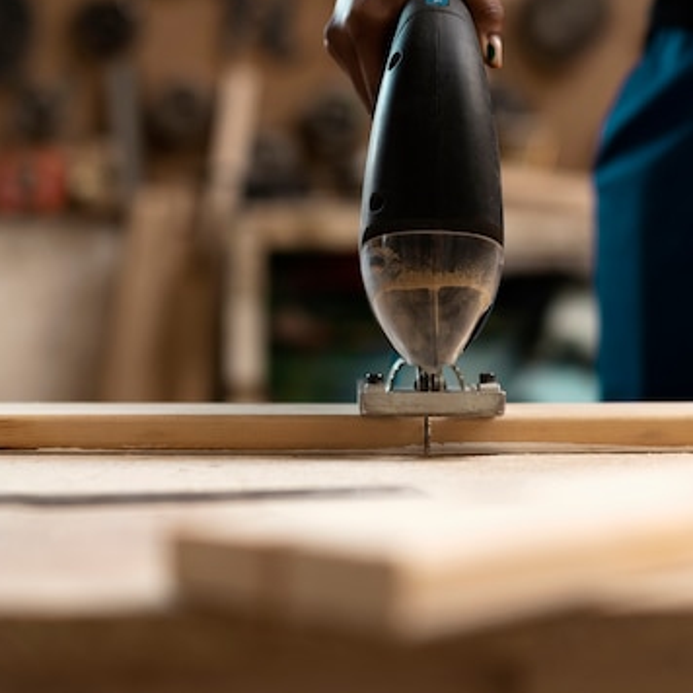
- For the point at x=680, y=170 and the black tool body at x=433, y=129, how much farther from the camera is the first? Report lengths in mm.
- The gap is 349 mm.
- How far is the metal base plate at x=431, y=401 to the power tool at x=433, y=215? Report lengths in mm.
- ~107 mm
- Does the metal base plate lie beyond 2000 mm of the camera?
- No
- Quick one: the power tool at x=433, y=215 nearer the lens than the point at x=252, y=549?
- No
- The point at x=298, y=427 or the point at x=614, y=575, which one's closer?
- The point at x=614, y=575 is nearer the lens.
- Find the real distance, not the image one, between the black tool body at x=433, y=129 and the point at x=252, y=549. Report lengths in mm.
- That's roughly 356 mm.
- How far is the point at x=680, y=170 from the point at x=614, y=575? Report lengths in mm.
- They're about 661 mm apart.
